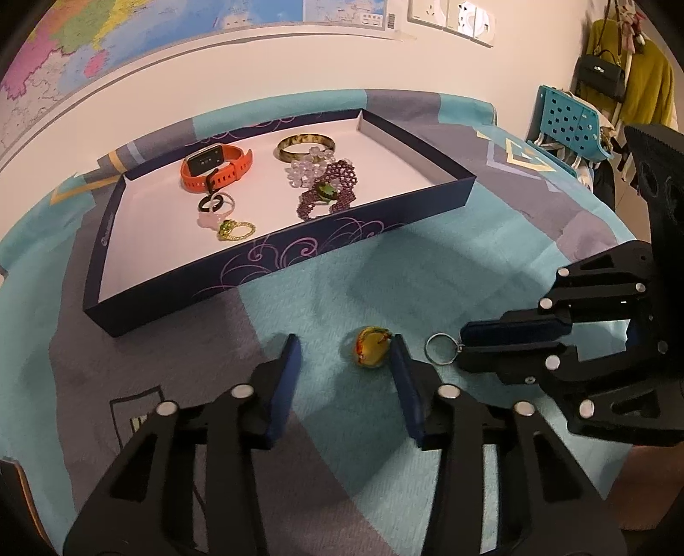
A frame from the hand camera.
Query: At what distance from the camera does point column 433, row 382 appear in centimetres? Format: JSON
Result: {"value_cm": 8.3}
Query: At what distance from the camera does point column 188, row 425 appear in centimetres? Format: JSON
Result: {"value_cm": 6.1}
Query: At what distance from the camera does point column 270, row 135 appear in centimetres? Format: JSON
Result: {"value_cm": 25.5}
Query: At what distance from the camera does point column 346, row 274 appear in centimetres? Format: JSON
Result: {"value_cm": 15.8}
Query: At what distance from the camera does point column 343, row 409 appear in centimetres? Format: JSON
Result: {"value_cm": 10.9}
